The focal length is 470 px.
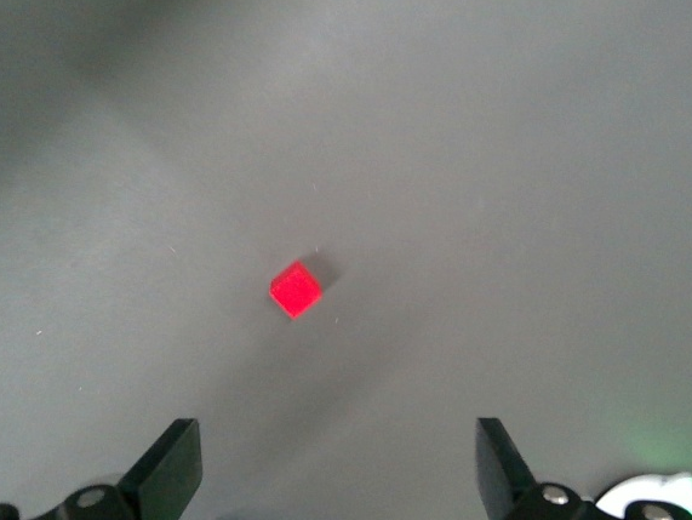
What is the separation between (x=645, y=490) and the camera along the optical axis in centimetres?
58.3

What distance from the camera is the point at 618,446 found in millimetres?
576

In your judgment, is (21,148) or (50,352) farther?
(50,352)

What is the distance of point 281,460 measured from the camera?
0.53 metres

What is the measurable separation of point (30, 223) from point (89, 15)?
192 mm

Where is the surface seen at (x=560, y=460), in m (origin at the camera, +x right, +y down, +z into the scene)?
(0.269, 0.251, 0.571)

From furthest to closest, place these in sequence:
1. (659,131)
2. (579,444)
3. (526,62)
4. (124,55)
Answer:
(579,444) → (659,131) → (526,62) → (124,55)

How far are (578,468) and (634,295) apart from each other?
233 millimetres

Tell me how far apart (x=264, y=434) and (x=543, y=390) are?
0.33m

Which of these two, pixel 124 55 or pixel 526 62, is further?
pixel 526 62

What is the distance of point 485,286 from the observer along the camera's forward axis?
0.51 meters

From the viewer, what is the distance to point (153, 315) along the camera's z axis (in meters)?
0.47

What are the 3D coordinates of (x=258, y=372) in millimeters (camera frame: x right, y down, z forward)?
(-93, 121, 503)

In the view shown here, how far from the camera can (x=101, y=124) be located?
424 mm

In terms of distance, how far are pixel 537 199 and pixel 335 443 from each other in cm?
35.1

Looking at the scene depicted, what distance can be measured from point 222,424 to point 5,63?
0.39 m

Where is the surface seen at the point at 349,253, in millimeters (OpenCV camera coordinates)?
(4, -6, 485)

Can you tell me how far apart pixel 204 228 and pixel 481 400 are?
0.36m

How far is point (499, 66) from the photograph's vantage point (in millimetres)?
447

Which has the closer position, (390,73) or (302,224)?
(390,73)

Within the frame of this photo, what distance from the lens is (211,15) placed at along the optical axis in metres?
0.41

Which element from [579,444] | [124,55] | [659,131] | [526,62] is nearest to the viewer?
[124,55]

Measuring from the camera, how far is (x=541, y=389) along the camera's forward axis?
0.55 meters
